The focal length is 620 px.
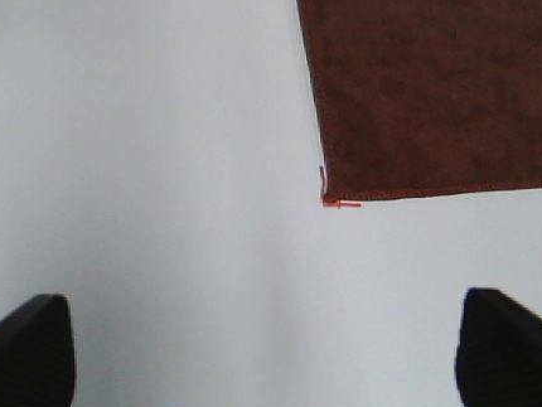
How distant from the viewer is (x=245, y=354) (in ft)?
0.916

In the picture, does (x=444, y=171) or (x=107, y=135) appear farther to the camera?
(x=444, y=171)

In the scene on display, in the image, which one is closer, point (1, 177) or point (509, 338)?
point (509, 338)

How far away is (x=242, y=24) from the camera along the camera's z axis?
31.7 centimetres

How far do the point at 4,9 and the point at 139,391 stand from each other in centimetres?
18.0

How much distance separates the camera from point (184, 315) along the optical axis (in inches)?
10.80

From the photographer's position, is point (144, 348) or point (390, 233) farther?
point (390, 233)

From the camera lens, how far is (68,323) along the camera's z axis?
0.392ft

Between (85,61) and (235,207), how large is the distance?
3.84 inches

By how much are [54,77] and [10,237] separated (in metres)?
0.075

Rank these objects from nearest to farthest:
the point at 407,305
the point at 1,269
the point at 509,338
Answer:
1. the point at 509,338
2. the point at 1,269
3. the point at 407,305

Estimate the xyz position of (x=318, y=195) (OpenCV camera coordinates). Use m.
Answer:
(0.023, -0.004, 0.308)

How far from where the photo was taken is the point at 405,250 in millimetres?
316

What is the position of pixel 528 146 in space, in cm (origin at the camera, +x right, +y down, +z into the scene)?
(14.5, -3.2, 35.3)

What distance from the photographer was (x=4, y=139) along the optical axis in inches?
10.54

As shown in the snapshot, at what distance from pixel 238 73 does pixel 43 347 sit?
22.4 centimetres

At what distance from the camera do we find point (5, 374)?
0.304 feet

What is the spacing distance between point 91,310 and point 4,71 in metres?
0.113

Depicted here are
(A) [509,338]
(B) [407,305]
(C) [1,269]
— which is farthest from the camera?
(B) [407,305]

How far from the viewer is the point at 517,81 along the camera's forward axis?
0.361 m

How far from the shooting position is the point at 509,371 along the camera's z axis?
10.2 centimetres

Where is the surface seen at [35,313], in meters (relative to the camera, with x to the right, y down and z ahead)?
(-0.040, 0.018, 0.106)

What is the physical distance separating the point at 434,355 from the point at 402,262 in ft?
0.153
